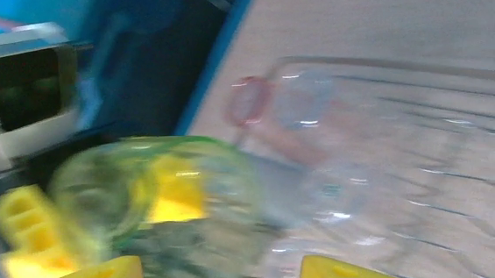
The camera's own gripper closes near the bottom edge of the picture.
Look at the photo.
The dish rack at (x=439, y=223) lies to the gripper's right.
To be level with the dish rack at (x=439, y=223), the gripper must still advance 20 centimetres.
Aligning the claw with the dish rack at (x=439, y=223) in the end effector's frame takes 22 centimetres to the right and 15 centimetres down.
